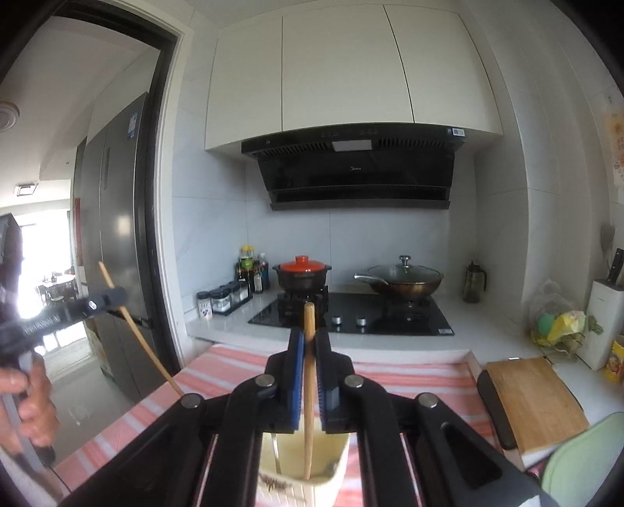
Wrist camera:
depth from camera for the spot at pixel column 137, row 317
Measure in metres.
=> About 0.879 m.
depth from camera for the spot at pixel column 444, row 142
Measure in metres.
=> About 0.686 m.
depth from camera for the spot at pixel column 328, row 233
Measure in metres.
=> About 1.204 m.
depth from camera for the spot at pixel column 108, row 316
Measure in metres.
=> About 0.993 m.
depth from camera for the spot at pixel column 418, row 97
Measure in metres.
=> About 0.629 m.
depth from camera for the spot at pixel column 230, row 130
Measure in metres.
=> About 0.847 m.
